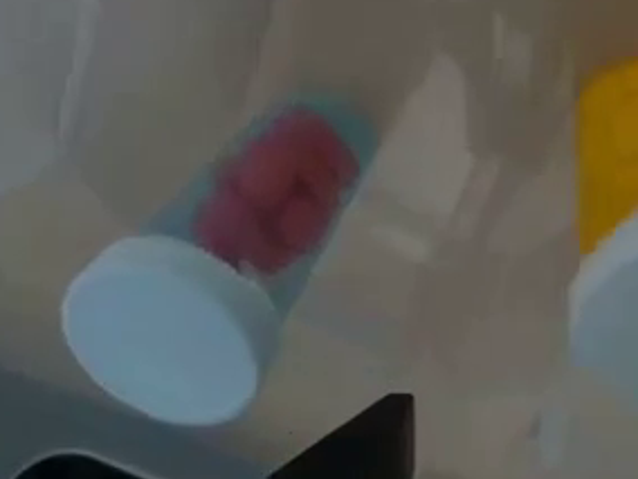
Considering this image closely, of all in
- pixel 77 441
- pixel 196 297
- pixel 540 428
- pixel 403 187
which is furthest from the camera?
pixel 77 441

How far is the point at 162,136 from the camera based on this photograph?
0.167 meters

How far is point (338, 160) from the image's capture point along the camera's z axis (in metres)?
0.142

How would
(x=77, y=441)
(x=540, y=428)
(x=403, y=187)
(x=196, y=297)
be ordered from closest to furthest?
(x=196, y=297)
(x=403, y=187)
(x=540, y=428)
(x=77, y=441)

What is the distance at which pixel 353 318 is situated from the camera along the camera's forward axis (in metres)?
0.178

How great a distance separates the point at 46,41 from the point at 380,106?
69 mm

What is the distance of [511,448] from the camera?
186mm

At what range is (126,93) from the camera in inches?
6.46

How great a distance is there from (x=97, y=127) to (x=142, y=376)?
3.11 inches

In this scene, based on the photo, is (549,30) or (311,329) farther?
(311,329)

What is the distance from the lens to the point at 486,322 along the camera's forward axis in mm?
168

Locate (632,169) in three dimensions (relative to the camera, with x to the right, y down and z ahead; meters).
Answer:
(0.042, -0.010, 0.093)

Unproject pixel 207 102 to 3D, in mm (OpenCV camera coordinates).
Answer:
(-21, -28, 159)

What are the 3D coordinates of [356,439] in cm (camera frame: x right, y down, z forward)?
(0.4, 2.4, 8.6)

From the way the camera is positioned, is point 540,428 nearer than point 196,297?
No

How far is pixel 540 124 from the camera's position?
140 millimetres

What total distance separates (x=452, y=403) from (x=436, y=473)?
0.028m

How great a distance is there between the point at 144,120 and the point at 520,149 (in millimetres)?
79

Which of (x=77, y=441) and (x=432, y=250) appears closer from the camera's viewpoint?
(x=432, y=250)

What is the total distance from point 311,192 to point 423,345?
0.064 metres

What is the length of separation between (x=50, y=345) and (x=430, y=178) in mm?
118

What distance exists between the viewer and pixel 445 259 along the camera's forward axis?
0.162 metres

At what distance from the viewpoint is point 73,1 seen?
158 mm
